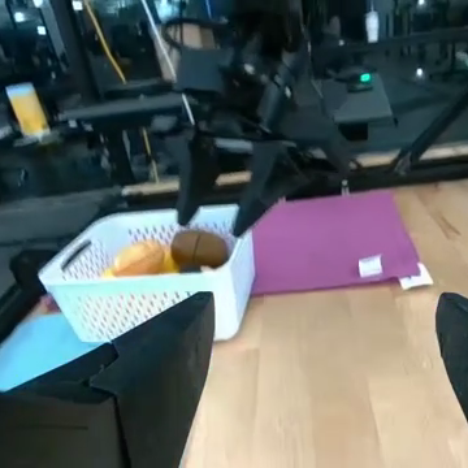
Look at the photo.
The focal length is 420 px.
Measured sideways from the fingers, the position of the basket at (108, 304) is 7 in left.
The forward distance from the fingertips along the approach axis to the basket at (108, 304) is 10 in.
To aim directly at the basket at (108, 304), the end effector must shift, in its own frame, down.
